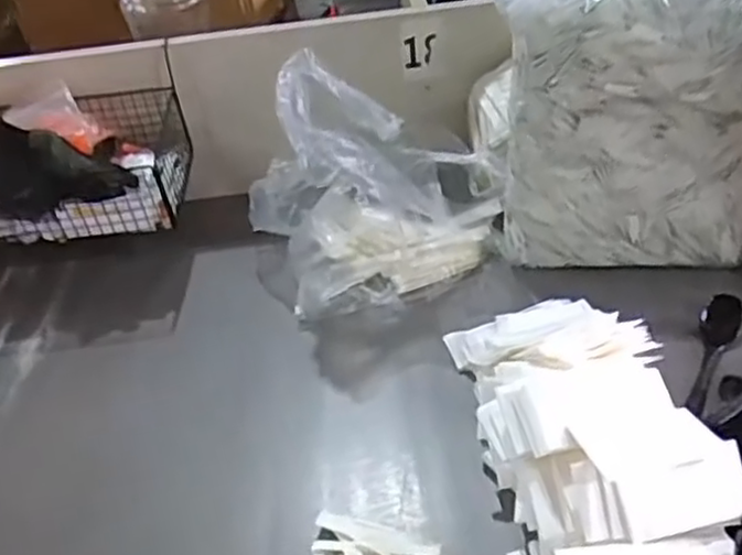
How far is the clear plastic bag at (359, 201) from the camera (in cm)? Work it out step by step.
Endpoints: (310, 49), (310, 320)
Real size: about 26.5 cm
Size in pixels = 320 - 49 = 271 px
Focal length: about 770 px
Depth = focal length * real size / size in pixels = 770 * 26.5 / 271 = 75.3 cm
